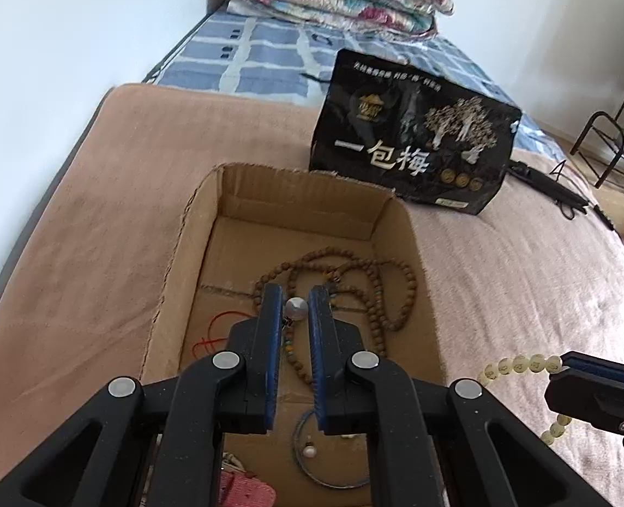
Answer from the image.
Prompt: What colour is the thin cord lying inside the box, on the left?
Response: Red.

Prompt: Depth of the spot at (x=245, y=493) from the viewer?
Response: 13.6 centimeters.

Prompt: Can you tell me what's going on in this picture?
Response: A gripper reaches over a cardboard box of beaded jewellery on a bed, with a printed bag standing behind it and another gripper at the right holding a string of pale beads.

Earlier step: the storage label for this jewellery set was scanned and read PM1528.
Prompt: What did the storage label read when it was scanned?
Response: PM1528

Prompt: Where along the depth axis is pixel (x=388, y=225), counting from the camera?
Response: 30.1 centimeters.

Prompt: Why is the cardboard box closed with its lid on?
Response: It isn't; the box is open.

